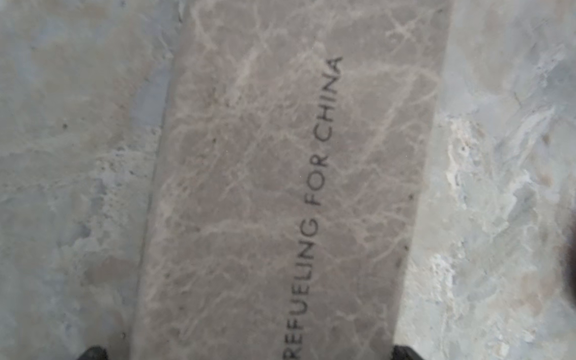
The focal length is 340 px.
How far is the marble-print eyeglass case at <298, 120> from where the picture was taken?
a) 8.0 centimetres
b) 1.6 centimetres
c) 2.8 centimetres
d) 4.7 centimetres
a
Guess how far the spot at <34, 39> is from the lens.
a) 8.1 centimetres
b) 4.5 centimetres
a
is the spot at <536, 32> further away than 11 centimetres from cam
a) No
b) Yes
b
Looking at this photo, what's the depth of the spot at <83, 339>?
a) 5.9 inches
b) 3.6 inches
b
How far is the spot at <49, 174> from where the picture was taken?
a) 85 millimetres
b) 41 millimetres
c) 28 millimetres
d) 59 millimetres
a
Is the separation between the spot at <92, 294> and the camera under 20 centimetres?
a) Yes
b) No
a
